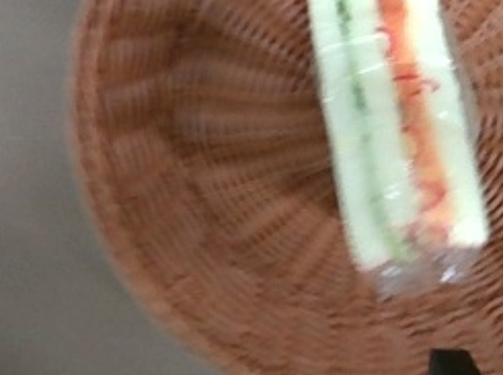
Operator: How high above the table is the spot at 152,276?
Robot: 4.8 cm
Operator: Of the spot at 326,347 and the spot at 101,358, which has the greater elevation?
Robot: The spot at 326,347
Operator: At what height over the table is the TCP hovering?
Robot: 24.1 cm
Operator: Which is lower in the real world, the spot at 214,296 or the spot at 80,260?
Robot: The spot at 80,260
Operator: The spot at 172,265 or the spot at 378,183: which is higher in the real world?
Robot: The spot at 378,183
